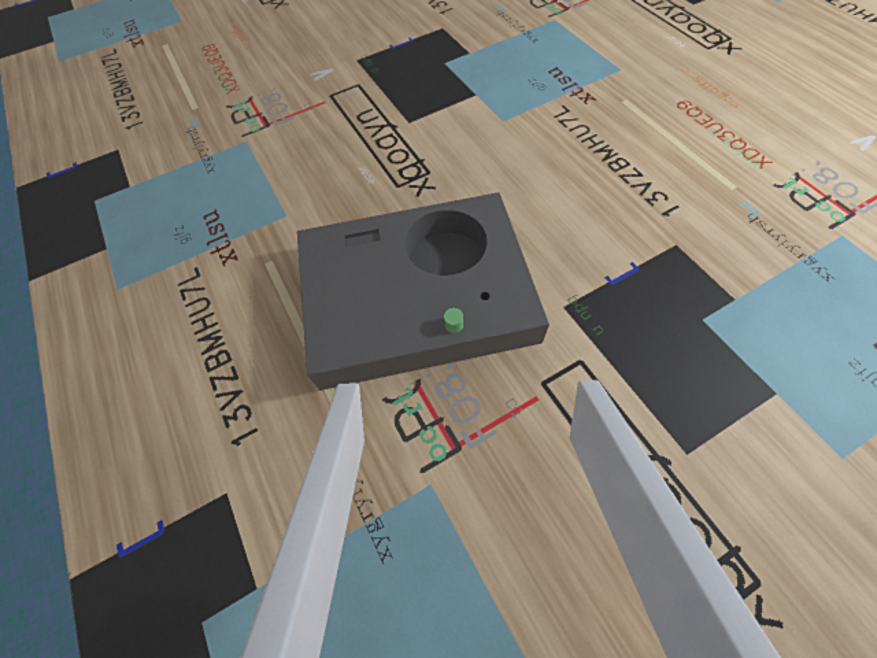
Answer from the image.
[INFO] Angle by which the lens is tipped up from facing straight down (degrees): 28 deg
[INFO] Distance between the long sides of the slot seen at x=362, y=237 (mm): 9 millimetres
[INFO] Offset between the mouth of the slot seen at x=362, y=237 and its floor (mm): 3 millimetres
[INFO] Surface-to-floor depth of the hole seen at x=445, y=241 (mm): 20 millimetres
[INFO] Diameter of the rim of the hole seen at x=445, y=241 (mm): 47 millimetres
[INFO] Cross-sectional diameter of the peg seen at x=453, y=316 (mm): 10 millimetres
